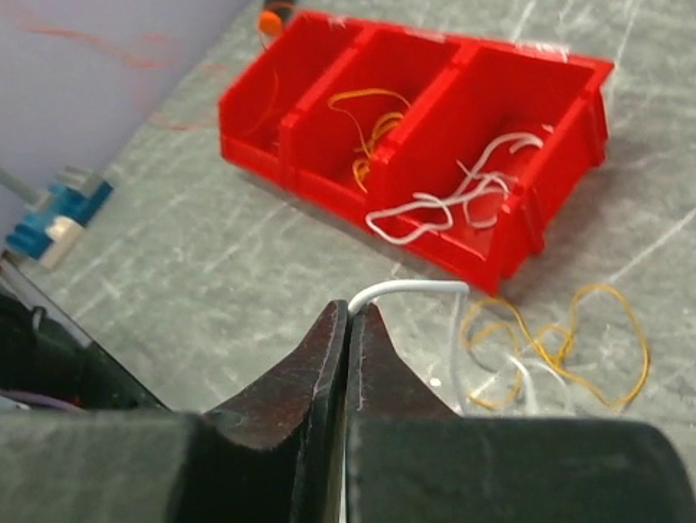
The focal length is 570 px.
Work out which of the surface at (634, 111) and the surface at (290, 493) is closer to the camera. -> surface at (290, 493)
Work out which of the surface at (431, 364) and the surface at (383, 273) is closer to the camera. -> surface at (431, 364)
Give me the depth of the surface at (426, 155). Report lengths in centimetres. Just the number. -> 45.6
